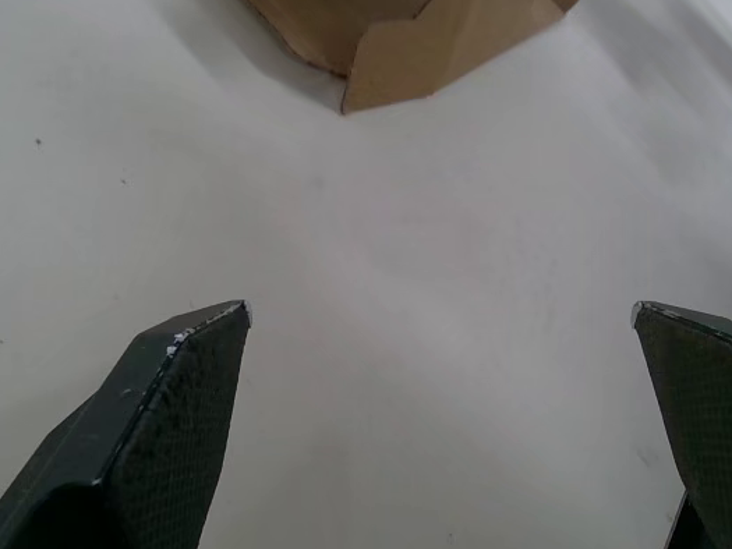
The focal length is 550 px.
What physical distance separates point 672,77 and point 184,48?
1.072 feet

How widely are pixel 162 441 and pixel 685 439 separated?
2.94 inches

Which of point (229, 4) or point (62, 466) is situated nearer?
point (62, 466)

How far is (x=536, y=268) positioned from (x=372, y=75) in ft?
0.317

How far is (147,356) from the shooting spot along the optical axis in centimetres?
7.1

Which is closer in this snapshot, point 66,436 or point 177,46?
point 66,436

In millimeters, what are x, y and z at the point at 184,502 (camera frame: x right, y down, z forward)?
(-23, 29, 71)

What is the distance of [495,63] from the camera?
270 mm

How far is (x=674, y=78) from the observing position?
36.3 cm

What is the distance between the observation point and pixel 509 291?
0.667ft

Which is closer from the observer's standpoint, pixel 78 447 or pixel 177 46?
pixel 78 447

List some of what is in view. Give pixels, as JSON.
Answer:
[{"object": "box", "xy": [391, 6]}]

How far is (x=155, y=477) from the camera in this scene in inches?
2.51

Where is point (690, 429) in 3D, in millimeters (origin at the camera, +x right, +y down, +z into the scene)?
(49, 23, 80)

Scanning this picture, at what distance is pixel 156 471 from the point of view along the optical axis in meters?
0.064

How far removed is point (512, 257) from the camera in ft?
0.701

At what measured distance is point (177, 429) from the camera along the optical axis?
6.9cm

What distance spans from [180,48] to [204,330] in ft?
0.477
